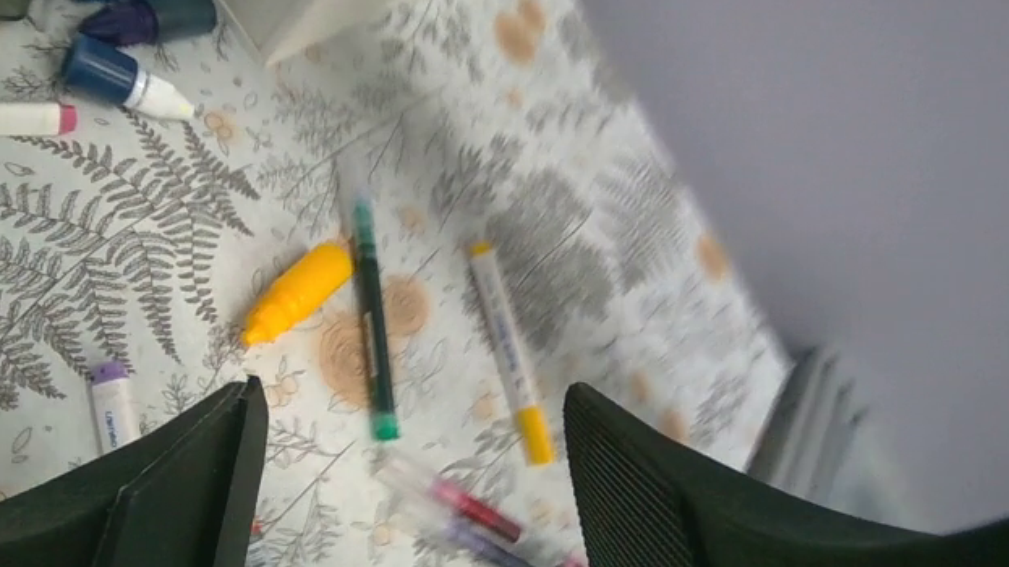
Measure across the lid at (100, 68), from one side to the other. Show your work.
Physical span ≈ 2.0 cm
Edge pixels: (91, 94), (109, 45)
Span in pixels = √((109 - 91)² + (94 - 45)²) = 52 px
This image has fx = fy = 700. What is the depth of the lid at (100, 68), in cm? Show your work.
Distance = focal length · physical span / span in pixels = 700 · 2.0 / 52 = 26.9 cm
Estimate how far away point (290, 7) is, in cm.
30.8
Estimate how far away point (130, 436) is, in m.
0.237
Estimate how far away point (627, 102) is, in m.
0.562
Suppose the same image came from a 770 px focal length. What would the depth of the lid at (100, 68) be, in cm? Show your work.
Distance = focal length · physical span / span in pixels = 770 · 2.0 / 52 = 29.6 cm
